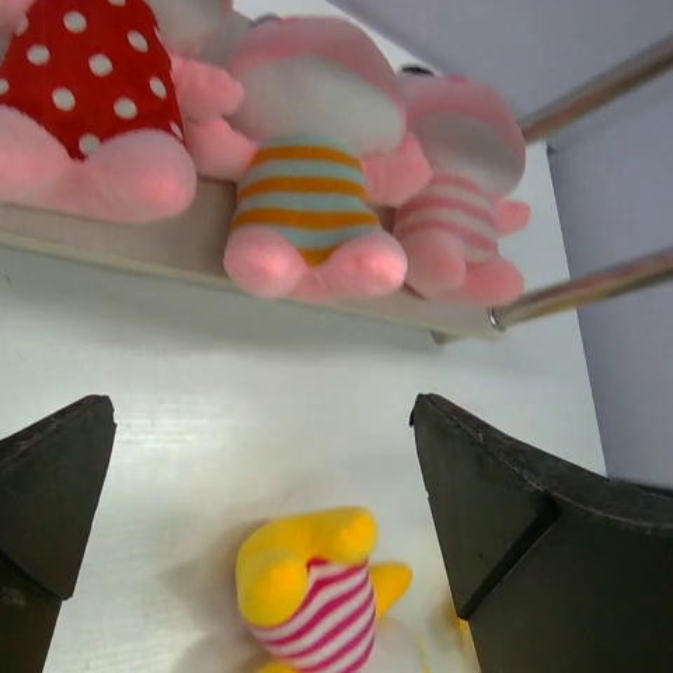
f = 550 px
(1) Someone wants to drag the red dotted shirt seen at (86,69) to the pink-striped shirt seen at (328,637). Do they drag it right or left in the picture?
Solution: right
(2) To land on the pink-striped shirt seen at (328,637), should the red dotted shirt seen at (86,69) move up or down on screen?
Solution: down
